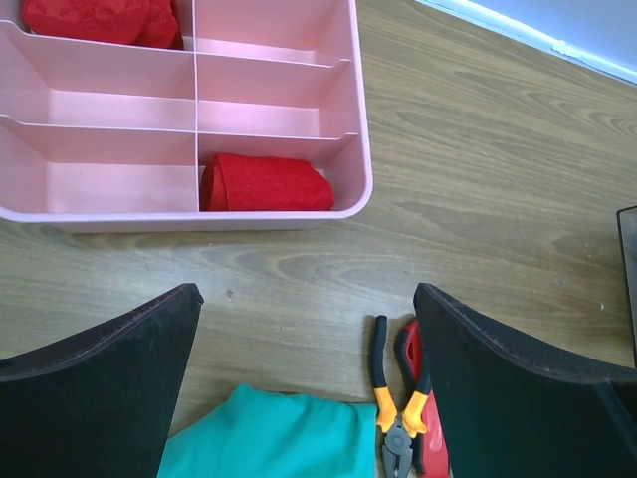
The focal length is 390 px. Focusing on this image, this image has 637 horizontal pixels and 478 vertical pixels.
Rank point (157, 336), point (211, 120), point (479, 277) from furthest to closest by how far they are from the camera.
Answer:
point (479, 277) > point (211, 120) > point (157, 336)

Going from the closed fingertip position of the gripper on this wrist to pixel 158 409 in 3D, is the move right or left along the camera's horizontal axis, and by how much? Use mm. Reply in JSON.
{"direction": "left", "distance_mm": 42}

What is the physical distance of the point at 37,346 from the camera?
27.4cm

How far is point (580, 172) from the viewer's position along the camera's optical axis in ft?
1.48

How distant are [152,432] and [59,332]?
22.0cm

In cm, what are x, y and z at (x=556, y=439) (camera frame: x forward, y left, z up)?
(6.1, -3.7, -3.1)

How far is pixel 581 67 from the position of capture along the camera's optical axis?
48.1 cm

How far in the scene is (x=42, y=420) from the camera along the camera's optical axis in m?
0.07

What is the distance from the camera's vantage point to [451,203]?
0.39 metres

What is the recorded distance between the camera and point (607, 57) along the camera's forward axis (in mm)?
494

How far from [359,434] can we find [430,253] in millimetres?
175

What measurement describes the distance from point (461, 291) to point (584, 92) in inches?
12.38

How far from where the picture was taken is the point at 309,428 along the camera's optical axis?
285 mm

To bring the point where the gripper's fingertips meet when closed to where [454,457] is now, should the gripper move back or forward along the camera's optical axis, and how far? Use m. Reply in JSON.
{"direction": "back", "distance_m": 0.042}

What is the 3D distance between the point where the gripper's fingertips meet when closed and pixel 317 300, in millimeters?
190

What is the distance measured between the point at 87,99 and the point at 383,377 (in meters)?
0.33

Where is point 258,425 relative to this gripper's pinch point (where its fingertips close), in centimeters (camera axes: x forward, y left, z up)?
(11.7, 3.7, -10.6)

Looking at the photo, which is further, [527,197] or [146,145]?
[527,197]

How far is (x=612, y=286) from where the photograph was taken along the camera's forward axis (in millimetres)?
436

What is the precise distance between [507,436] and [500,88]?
44.9 cm

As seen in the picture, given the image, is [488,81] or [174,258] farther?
[488,81]

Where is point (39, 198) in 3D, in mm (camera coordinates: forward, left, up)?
(275, 201, 32)

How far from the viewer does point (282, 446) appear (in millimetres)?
270

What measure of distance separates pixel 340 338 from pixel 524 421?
273 millimetres

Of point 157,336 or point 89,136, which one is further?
point 89,136

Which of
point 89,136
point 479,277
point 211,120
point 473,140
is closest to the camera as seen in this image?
point 89,136

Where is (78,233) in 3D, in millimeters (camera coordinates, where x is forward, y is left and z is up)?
(293, 184, 8)
